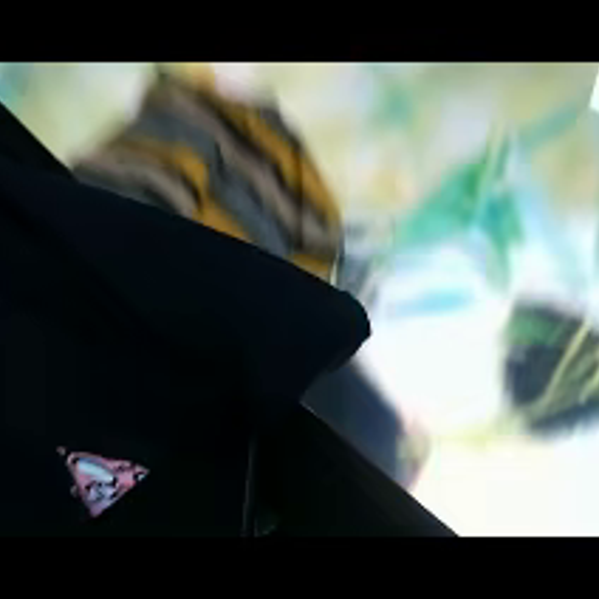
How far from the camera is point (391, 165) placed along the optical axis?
0.523m

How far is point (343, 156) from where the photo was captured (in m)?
0.532

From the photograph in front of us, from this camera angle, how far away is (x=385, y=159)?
0.525 meters

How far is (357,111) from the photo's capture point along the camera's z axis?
0.543m

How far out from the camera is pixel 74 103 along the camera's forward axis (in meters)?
0.634

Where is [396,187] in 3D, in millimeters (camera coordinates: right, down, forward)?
(76, -87, 520)

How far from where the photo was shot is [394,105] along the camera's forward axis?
1.762ft

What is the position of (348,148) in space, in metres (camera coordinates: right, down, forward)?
(0.040, -0.122, 0.535)

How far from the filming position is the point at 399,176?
0.521 meters

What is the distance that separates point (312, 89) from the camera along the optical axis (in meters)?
0.560

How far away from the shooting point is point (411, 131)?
0.528m
